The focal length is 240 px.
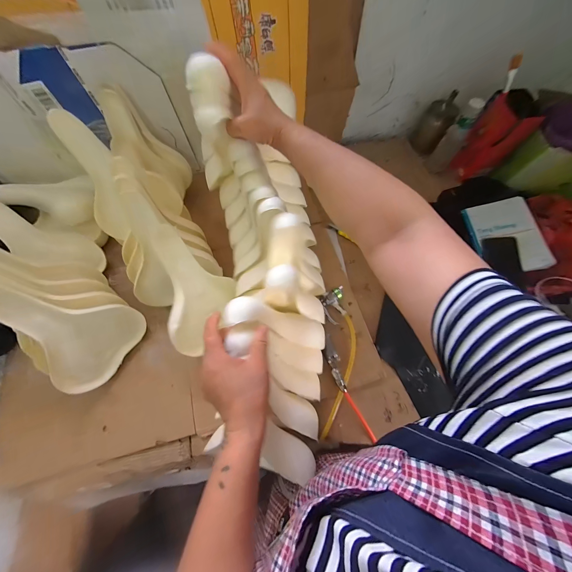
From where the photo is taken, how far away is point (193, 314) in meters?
0.477

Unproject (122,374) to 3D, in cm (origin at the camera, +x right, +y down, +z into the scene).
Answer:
(-37.6, 20.5, 55.4)

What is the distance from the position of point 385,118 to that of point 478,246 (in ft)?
1.571

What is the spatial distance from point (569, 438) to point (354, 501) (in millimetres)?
147

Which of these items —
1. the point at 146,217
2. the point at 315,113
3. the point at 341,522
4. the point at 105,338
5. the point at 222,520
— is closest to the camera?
the point at 341,522

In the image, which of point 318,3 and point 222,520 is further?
point 318,3

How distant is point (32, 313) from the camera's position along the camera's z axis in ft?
1.441

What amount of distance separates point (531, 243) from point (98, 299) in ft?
3.390

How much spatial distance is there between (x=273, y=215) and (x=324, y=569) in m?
0.376

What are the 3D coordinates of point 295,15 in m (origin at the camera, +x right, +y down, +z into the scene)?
(0.019, -0.551, 0.490)

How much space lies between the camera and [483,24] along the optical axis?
593mm

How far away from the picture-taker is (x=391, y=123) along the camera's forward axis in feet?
2.512

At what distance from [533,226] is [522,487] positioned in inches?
28.87

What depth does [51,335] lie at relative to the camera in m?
0.456

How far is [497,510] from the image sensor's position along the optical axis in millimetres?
138

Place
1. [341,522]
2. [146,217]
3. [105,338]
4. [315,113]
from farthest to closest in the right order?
[315,113] → [105,338] → [146,217] → [341,522]

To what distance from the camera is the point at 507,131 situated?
1.974 ft

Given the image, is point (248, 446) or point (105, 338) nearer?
point (248, 446)

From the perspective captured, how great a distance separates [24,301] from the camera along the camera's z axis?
437 mm

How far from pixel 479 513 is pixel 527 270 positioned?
0.684 m

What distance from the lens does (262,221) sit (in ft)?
1.276

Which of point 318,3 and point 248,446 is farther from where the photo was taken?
point 318,3

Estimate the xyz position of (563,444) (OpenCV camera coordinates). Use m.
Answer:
(0.141, 0.081, 0.122)
